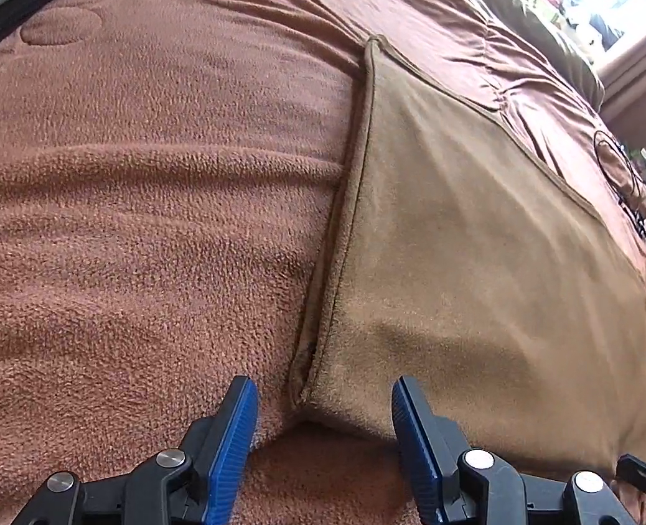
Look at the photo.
Estimate the camera's range to the point at (375,471). Measure in metres. No need to be exact.
0.13m.
Estimate the camera's range to the point at (513,83). Measure in metres. No need to be exact.
0.55m.
Estimate the camera's range to the point at (53,287). Measure in metres. No need to be exact.
0.11m.
Estimate the camera's range to the point at (34,67). Measure in metres. No need to be exact.
0.14m.
Estimate the camera's range to the point at (137,507). Measure in metres. No need to be exact.
0.06m.
Estimate the camera's range to the point at (609,53). Measure in metres. No need to be exact.
1.18m.
Work out how far the point at (72,461) is from the camera's viewpoint. Measure in metres. No need to be exact.
0.08m.
